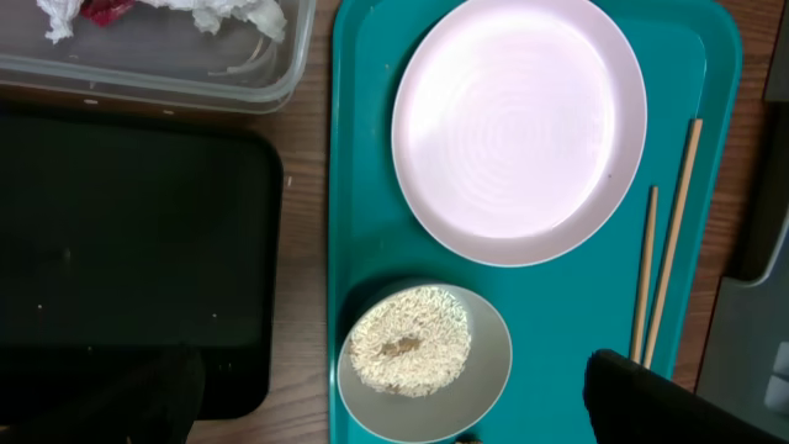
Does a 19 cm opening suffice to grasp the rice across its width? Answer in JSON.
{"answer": true}

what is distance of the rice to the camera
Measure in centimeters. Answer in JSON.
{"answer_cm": 29.1}

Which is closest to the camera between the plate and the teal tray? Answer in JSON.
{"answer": "plate"}

